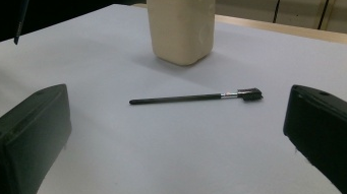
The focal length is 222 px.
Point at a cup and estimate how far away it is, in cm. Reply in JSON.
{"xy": [180, 21], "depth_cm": 29.8}
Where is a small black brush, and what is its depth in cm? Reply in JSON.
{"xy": [196, 98], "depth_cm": 27.4}
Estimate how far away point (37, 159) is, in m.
0.064
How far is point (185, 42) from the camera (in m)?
0.314
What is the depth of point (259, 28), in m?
0.494
